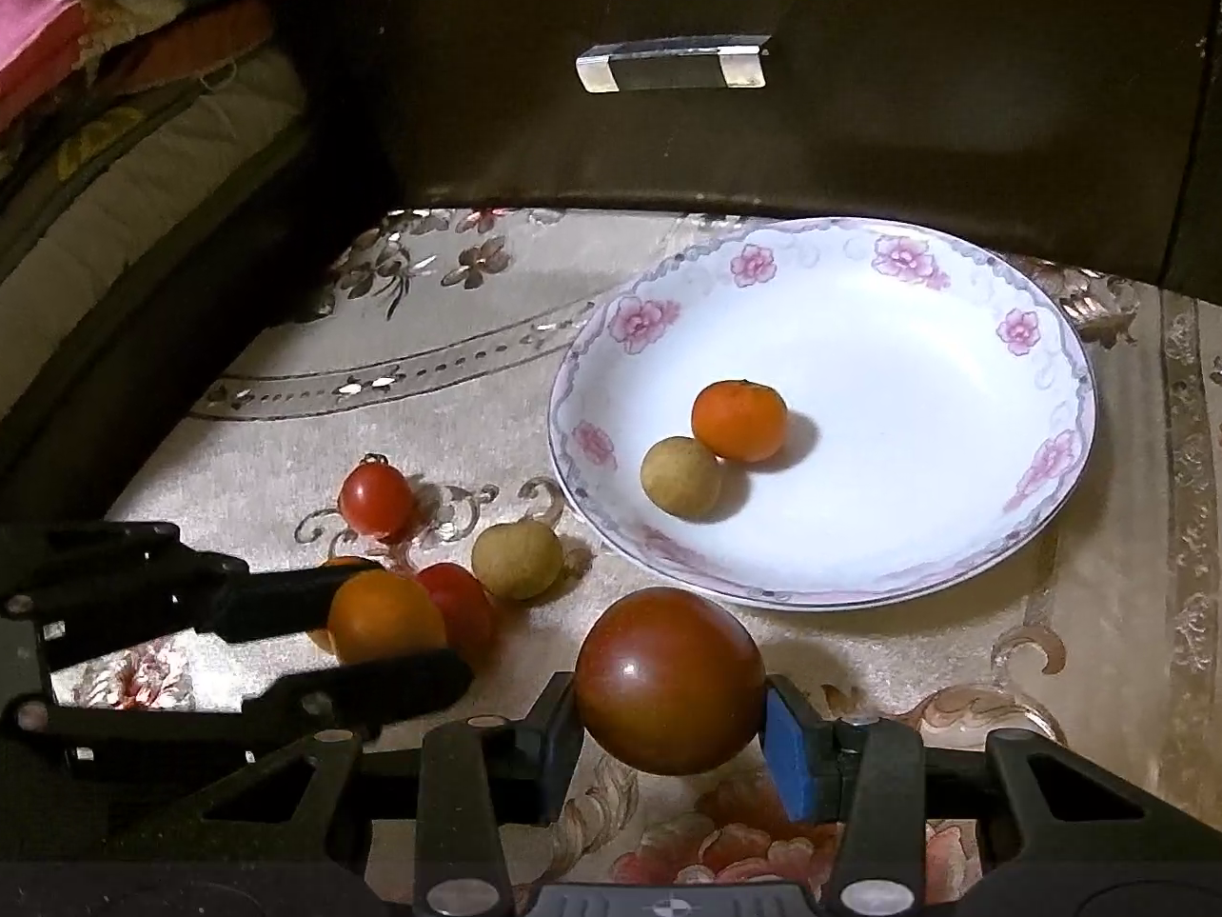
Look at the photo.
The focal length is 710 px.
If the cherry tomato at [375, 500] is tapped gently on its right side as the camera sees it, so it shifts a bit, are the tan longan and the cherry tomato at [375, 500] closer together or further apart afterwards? further apart
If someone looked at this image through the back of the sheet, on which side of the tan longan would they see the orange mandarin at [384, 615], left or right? right
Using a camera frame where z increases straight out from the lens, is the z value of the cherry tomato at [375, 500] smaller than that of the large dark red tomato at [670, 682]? no
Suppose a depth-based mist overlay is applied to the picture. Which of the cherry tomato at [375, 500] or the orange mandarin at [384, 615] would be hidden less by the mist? the orange mandarin
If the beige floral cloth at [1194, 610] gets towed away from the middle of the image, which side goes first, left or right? right
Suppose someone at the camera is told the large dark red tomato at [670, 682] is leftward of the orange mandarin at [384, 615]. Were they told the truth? no
